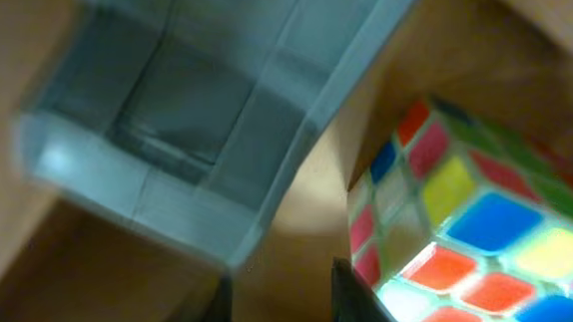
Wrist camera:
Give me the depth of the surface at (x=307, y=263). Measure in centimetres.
Roughly 18cm
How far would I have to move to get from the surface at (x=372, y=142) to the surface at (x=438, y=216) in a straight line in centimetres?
Roughly 6cm
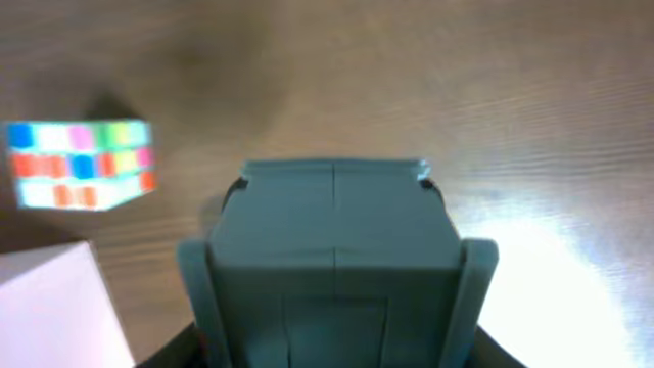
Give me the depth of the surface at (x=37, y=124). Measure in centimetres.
Roughly 21cm
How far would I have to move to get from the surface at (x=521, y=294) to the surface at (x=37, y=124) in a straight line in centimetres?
Roughly 36cm
